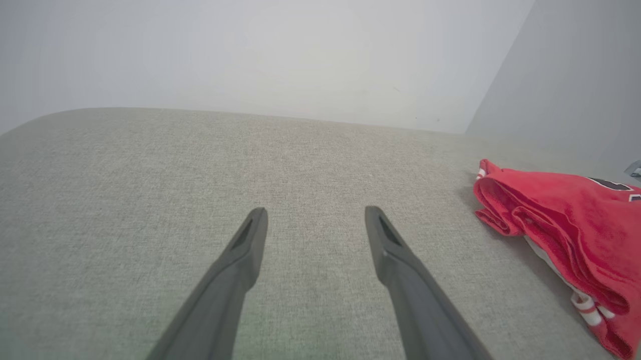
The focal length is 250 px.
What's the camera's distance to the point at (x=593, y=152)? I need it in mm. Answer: Depth: 504 millimetres.
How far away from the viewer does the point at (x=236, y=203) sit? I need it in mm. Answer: 217 millimetres, roughly.
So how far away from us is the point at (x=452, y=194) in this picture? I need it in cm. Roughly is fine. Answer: The camera is 27 centimetres from the point at (x=452, y=194).
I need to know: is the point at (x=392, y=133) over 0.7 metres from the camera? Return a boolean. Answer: false
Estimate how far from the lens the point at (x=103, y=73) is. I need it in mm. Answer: Its depth is about 471 millimetres.
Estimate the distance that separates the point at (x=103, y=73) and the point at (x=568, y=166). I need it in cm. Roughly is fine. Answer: Straight line: 87 centimetres.
